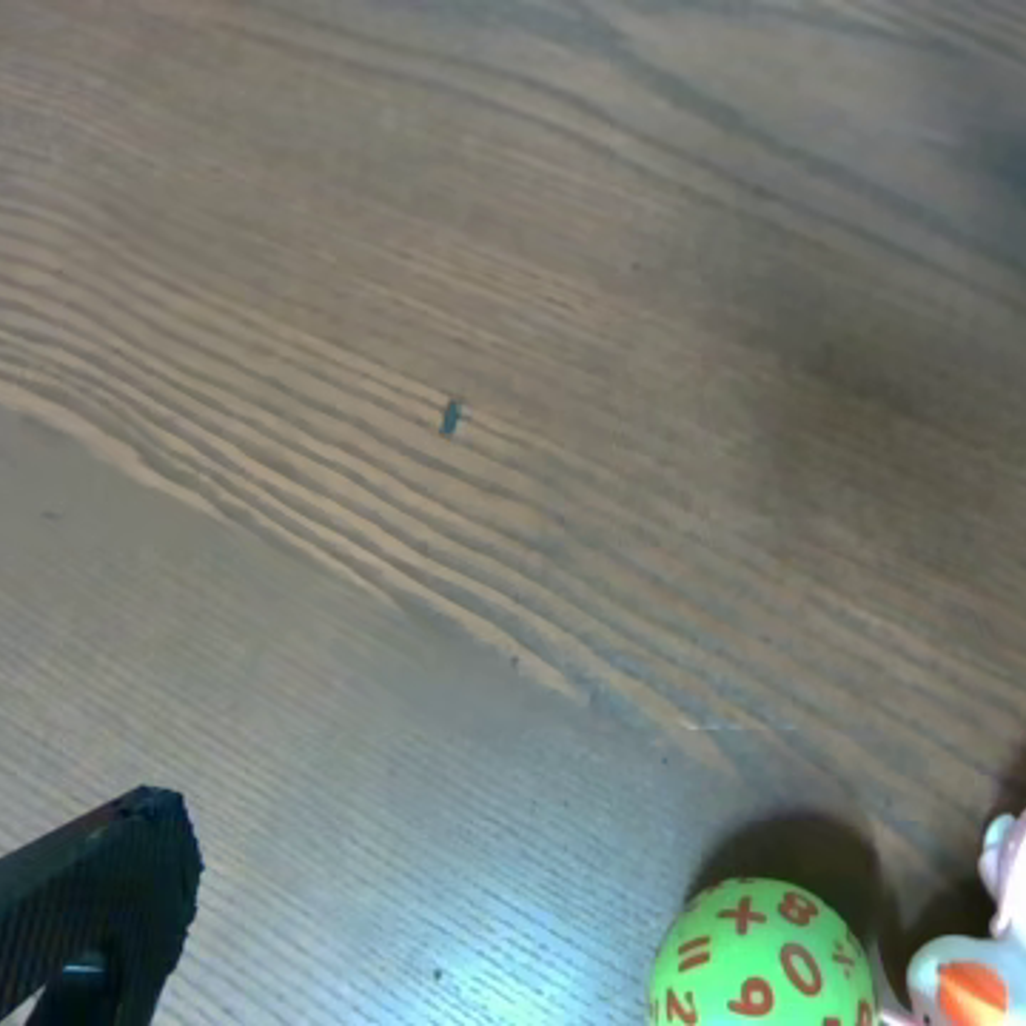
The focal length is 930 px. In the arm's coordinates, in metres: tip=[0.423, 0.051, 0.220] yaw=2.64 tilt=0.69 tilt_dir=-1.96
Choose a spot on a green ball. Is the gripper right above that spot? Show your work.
Green ball: pixel (759, 964)
Where the gripper would land: (677, 764)
Offset right in the image: about 0.023 m
Offset up in the image: about -0.050 m
Image right, in the arm's axes = (cos(yaw), sin(yaw)) = (cos(2.64), sin(2.64)) = (-0.877, 0.481)
Image up, in the arm's axes = (-sin(yaw), cos(yaw)) = (-0.481, -0.877)
Move = offset right * image right + offset up * image up = 0.023 * (-0.877, 0.481) + (-0.050) * (-0.481, -0.877) = (0.004, 0.055) m
New position = tip + move = (0.423, 0.051) + (0.004, 0.055) = (0.427, 0.106) m
Distance to move = sqrt(0.004^2 + 0.055^2) = 0.055 m
Lined up (within 0.02 m)? 0.055 >= 0.02, so no
